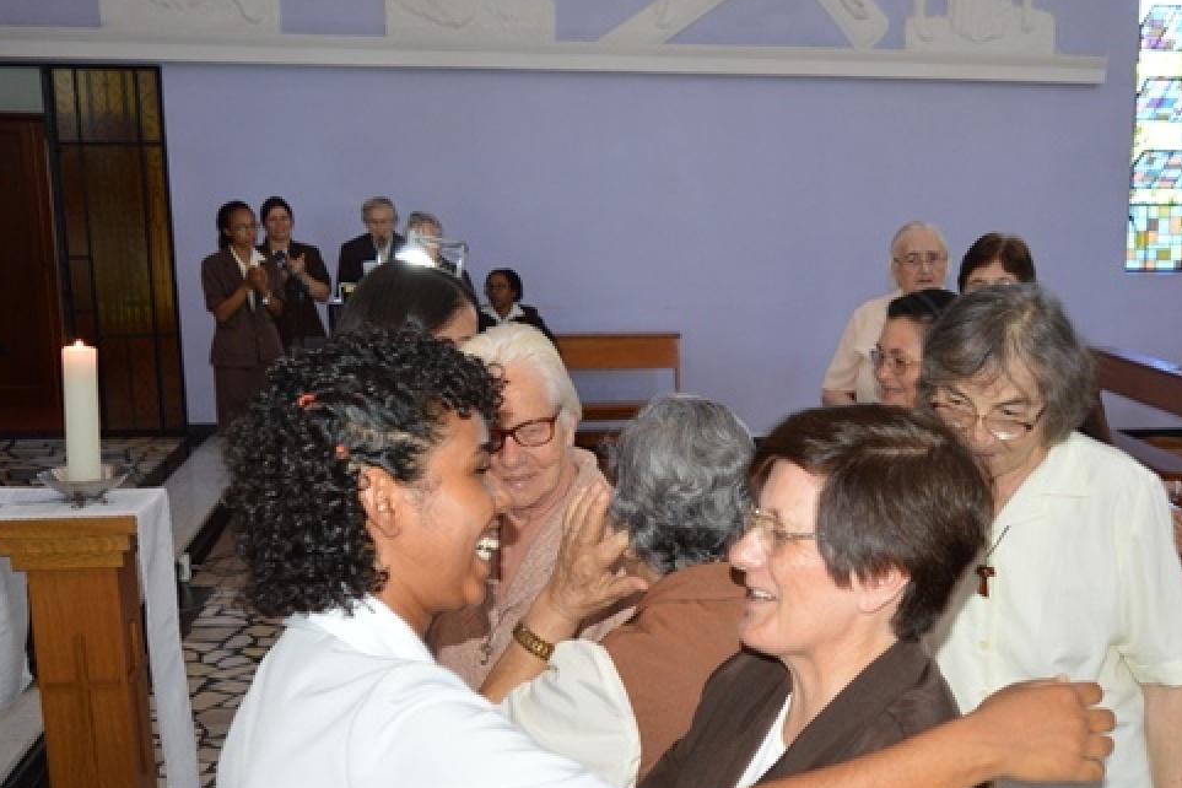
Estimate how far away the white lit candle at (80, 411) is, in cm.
336.1
